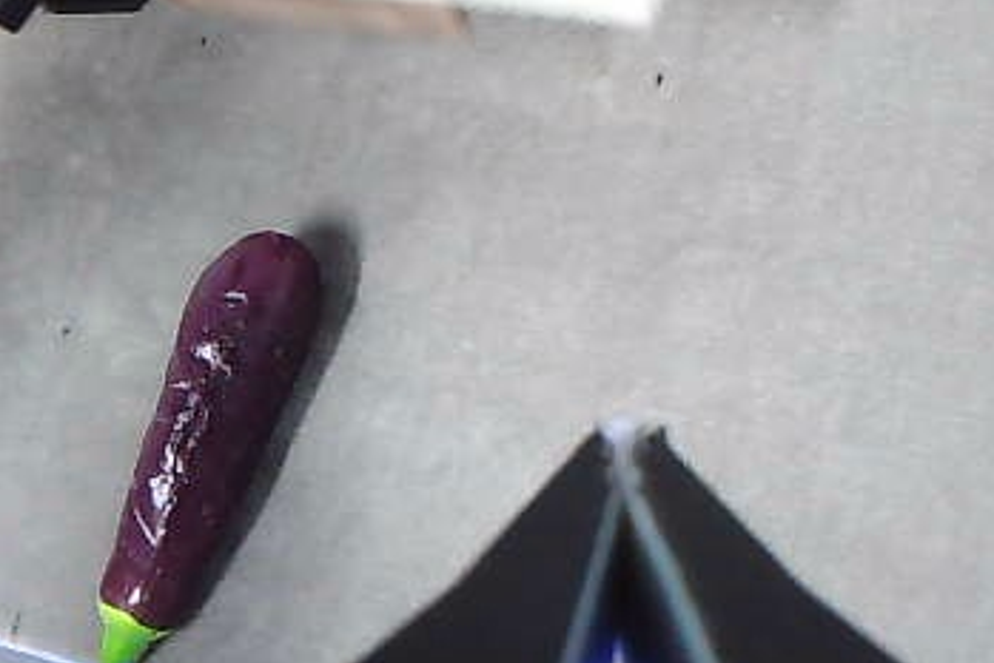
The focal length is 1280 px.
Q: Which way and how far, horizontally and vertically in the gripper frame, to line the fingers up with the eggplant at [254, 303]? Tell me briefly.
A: Go 0.138 m to the left and 0.128 m down.
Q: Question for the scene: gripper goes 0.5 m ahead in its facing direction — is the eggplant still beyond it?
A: no
